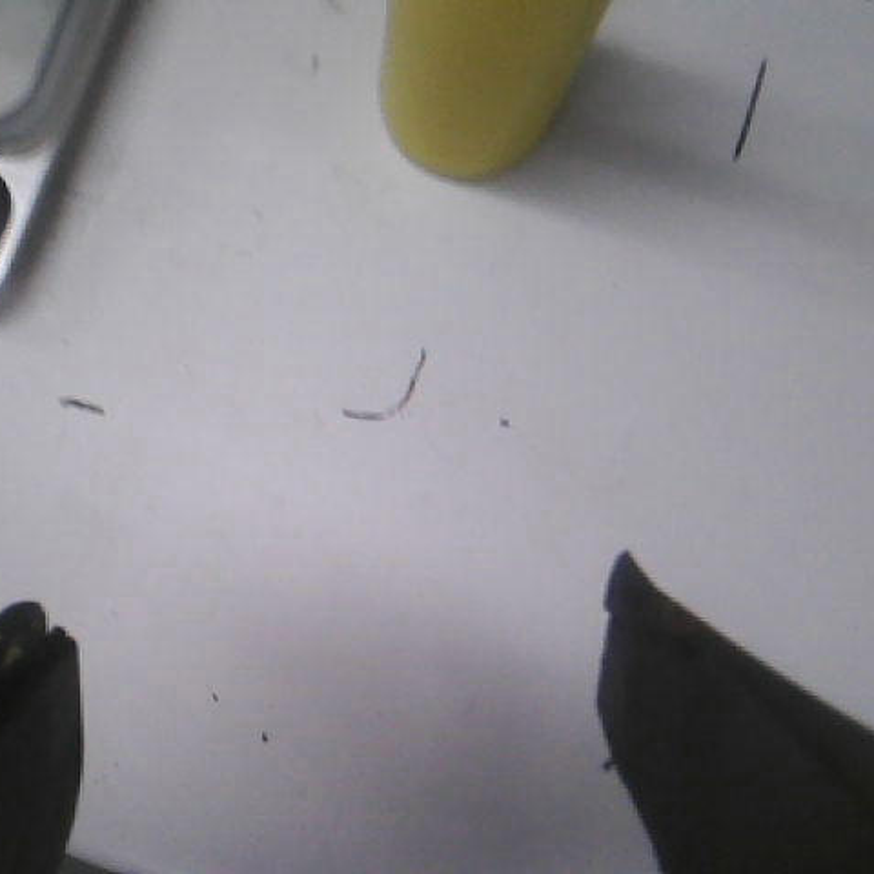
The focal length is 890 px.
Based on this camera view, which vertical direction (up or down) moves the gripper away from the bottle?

Down

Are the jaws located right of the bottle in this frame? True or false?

False

